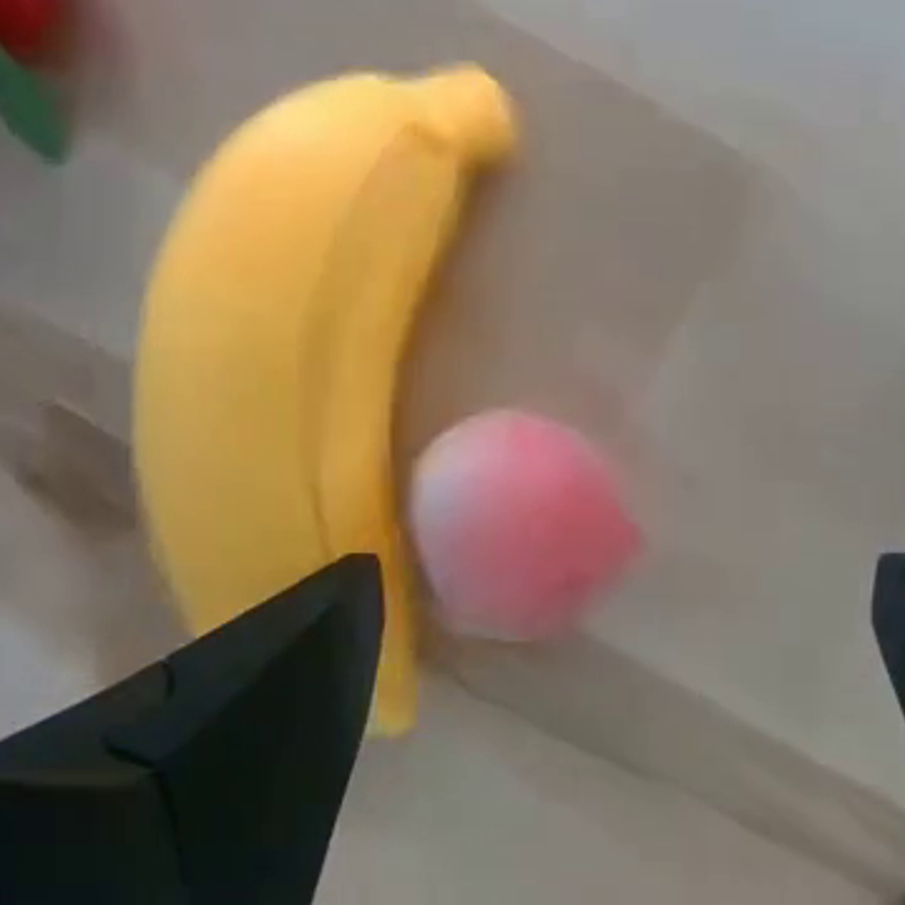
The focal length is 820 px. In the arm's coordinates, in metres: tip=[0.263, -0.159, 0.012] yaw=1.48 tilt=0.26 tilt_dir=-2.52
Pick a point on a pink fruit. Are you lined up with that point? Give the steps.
Pink fruit: pixel (521, 526)
Going straight down, the gripper lands at: (663, 544)
Offset right in the image ≈ -0.016 m
Offset up in the image ≈ 0.010 m
Image right, in the arm's axes = (cos(yaw), sin(yaw)) = (cos(1.48), sin(1.48)) = (0.091, 0.996)
Image up, in the arm's axes = (-sin(yaw), cos(yaw)) = (-0.996, 0.091)
Move = offset right × image right + offset up × image up = -0.016 × (0.091, 0.996) + 0.010 × (-0.996, 0.091) = (-0.011, -0.015) m
Goal = tip + move = (0.263, -0.159) + (-0.011, -0.015) = (0.252, -0.174) m
Distance to move = √((-0.011)² + (-0.015)²) = 0.019 m
Lined up (within 0.02 m)? 0.019 < 0.02, so yes
